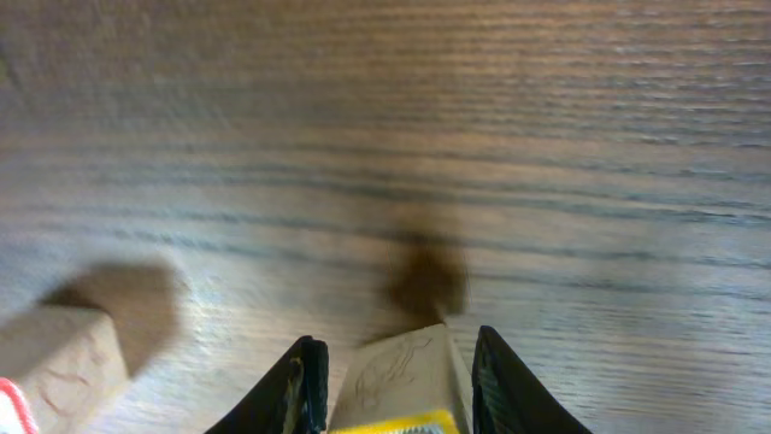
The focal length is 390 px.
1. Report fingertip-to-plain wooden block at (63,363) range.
9.1cm
